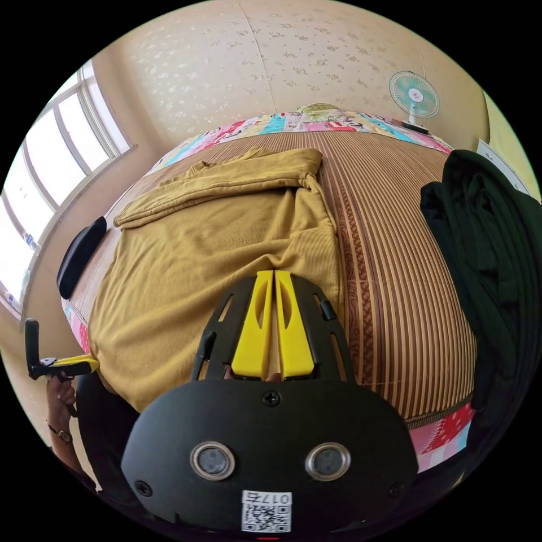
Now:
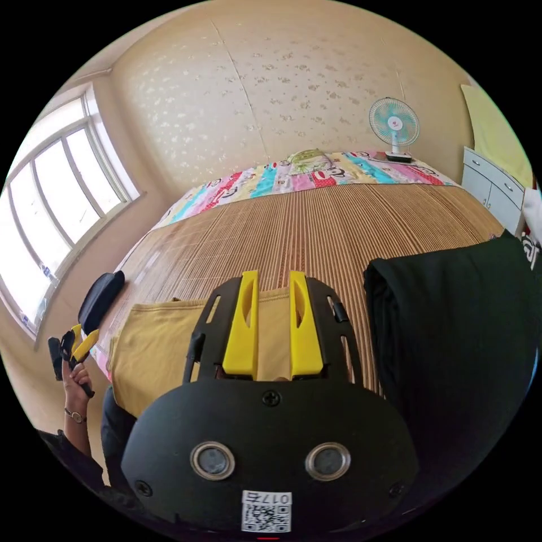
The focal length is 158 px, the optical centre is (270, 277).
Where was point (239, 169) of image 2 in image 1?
[241, 118]
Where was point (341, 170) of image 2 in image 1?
[359, 123]
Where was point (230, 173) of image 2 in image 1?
[232, 122]
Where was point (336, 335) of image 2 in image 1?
on the gripper
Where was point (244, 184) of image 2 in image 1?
[249, 128]
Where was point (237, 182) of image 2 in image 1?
[241, 127]
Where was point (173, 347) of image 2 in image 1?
[151, 281]
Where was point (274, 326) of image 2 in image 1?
[319, 235]
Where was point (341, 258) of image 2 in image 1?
[382, 182]
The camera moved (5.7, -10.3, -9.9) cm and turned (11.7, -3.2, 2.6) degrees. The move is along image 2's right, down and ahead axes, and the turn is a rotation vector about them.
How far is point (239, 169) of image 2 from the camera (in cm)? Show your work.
In image 1: (241, 118)
Lens distortion: too large to triangulate
Estimated depth: about 135.7 cm
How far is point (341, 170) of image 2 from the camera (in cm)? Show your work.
In image 1: (359, 123)
Lens distortion: too large to triangulate
Estimated depth: about 76.8 cm
